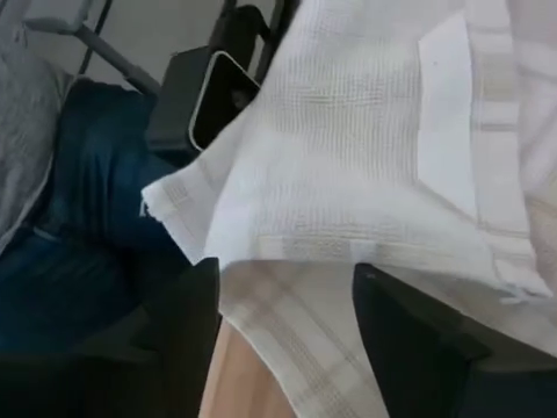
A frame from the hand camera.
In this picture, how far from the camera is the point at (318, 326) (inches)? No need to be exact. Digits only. 6
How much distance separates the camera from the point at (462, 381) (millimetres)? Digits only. 62
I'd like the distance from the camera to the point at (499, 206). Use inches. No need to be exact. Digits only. 5
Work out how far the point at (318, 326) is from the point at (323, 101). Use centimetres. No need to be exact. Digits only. 9
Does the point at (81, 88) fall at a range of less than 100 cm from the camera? Yes.
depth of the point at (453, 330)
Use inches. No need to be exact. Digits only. 3
